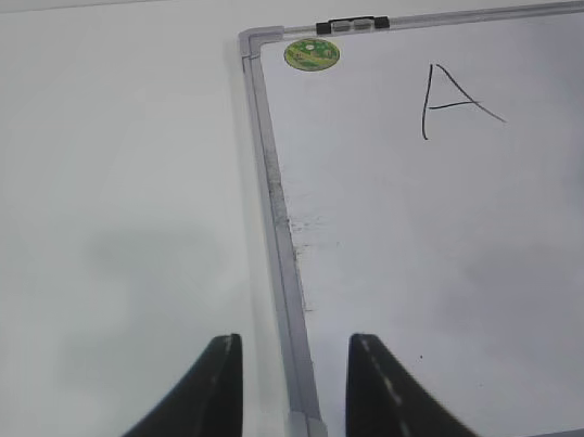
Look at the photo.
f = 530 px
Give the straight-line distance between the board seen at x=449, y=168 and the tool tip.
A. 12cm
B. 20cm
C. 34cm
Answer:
C
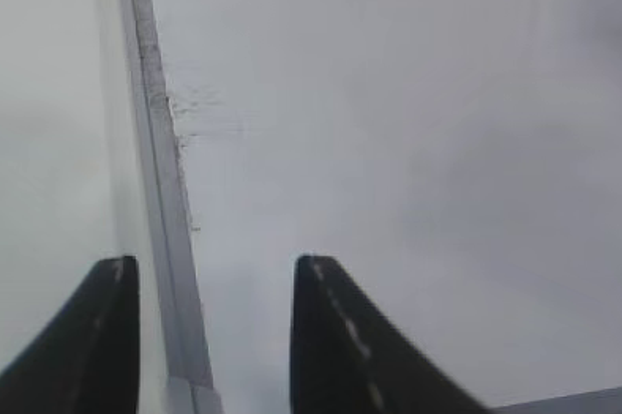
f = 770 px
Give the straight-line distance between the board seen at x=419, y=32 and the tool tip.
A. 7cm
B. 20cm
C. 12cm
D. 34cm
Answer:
D
